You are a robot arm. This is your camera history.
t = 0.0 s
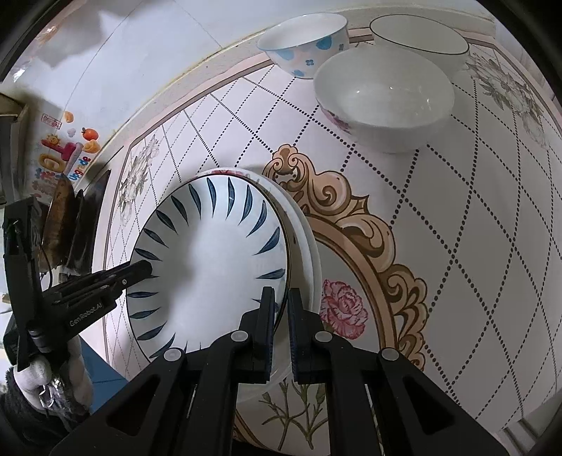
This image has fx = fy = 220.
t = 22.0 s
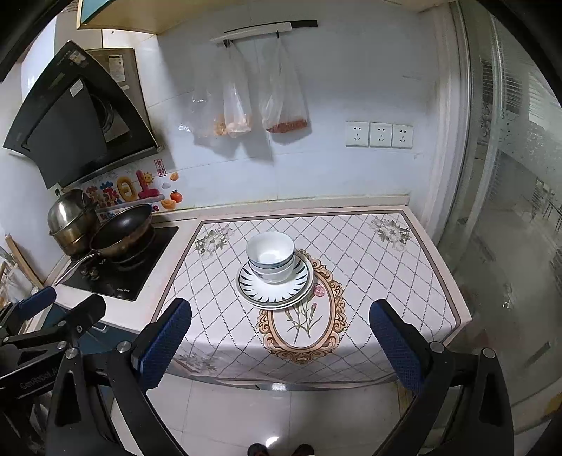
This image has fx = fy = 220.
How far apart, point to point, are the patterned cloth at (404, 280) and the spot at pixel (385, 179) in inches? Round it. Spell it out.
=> seventeen inches
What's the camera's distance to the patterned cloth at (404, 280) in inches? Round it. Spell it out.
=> twenty-one inches
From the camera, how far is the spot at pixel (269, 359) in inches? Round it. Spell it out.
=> nineteen inches
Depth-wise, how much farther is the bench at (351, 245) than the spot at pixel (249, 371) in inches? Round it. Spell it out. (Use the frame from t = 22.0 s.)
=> five inches
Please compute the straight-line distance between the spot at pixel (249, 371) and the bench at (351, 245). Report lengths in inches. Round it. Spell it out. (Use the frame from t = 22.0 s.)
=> twenty inches
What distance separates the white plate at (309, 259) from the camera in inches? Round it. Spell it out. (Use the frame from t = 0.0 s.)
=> five inches
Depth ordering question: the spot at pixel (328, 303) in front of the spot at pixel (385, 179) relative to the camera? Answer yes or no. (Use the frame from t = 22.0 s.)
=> yes
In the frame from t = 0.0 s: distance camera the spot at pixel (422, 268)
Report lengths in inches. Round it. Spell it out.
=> five inches
